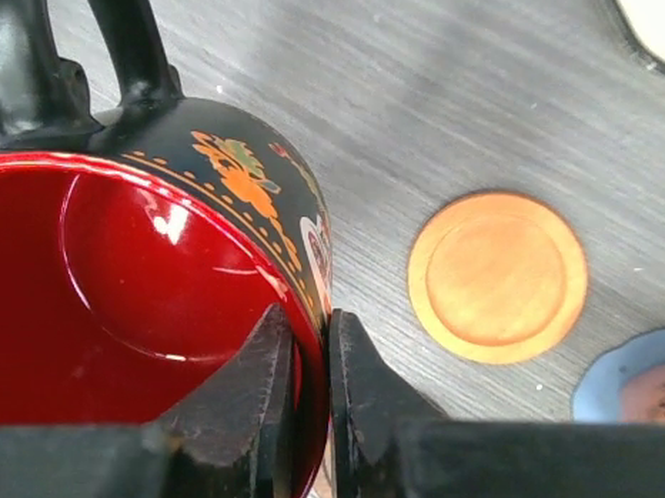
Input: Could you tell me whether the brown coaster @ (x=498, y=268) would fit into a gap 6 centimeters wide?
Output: No.
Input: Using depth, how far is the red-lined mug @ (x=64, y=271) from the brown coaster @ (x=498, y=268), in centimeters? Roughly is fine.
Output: 21
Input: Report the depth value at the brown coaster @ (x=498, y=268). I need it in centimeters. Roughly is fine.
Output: 32
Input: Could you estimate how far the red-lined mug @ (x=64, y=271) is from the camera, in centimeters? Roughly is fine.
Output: 19
